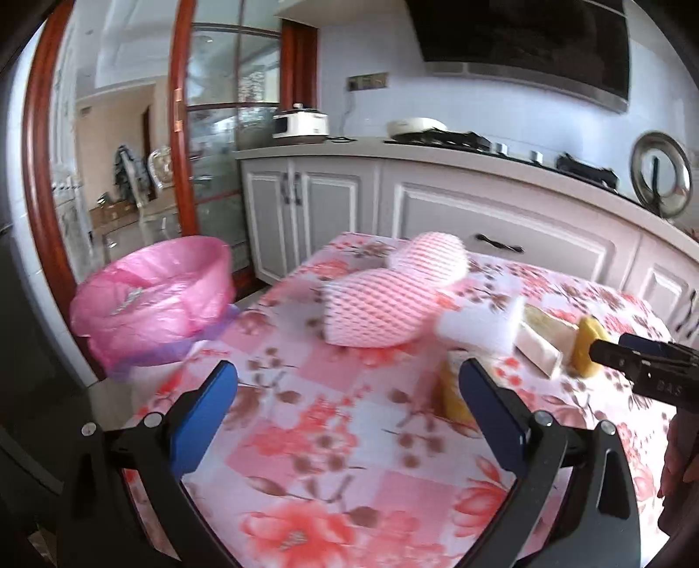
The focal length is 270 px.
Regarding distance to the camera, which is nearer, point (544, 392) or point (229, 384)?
point (229, 384)

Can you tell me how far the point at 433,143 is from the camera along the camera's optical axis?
76.5 cm

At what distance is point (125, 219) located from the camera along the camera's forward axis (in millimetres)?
3366

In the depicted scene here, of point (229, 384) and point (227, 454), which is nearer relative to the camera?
point (229, 384)

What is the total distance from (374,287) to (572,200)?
536mm

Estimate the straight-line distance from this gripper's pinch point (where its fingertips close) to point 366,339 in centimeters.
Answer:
13.1

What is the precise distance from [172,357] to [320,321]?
0.596 feet

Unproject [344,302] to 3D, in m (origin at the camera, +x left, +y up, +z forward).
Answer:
(0.004, -0.014, 0.254)

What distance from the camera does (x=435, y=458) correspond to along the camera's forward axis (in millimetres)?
170

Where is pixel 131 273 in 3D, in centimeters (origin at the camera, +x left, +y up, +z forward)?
(36.3, 2.3, 34.2)

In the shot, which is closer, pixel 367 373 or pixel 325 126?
pixel 367 373

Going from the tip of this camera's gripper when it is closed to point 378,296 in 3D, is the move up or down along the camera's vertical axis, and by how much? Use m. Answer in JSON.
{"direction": "up", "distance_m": 0.026}

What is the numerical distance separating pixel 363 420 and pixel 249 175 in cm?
120.2

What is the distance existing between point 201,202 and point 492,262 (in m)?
1.32

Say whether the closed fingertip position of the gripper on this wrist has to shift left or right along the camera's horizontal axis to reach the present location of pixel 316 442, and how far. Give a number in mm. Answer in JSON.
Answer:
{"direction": "left", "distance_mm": 26}

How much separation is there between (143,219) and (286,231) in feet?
5.81

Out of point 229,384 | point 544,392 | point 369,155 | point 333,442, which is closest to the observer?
point 229,384

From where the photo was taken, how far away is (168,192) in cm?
250.3

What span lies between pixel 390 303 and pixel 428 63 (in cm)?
116.7

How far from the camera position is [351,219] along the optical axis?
86.2cm

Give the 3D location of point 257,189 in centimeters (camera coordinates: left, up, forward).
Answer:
(41.2, 44.0, 111.4)

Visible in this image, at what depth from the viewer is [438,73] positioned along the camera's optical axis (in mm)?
848

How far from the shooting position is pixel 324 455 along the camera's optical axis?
0.18 metres

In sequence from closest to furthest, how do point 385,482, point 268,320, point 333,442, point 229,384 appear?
point 229,384 → point 385,482 → point 333,442 → point 268,320

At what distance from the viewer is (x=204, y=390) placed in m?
0.08

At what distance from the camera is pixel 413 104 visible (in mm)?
1050

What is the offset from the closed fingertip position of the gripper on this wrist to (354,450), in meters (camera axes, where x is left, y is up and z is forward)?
(-0.004, -0.092, 0.051)
